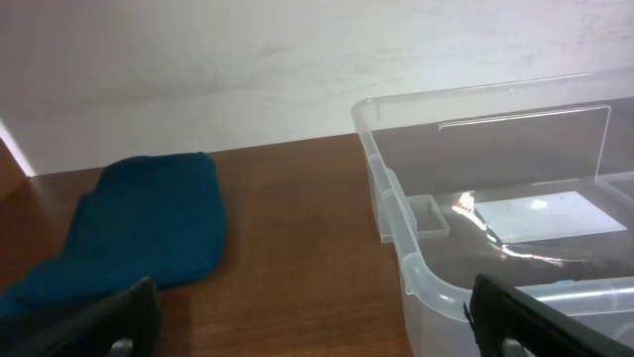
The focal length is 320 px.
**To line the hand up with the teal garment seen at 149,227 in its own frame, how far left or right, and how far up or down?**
Left 7.5 inches / down 5.4 inches.

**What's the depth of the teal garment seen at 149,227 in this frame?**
14.3 inches.

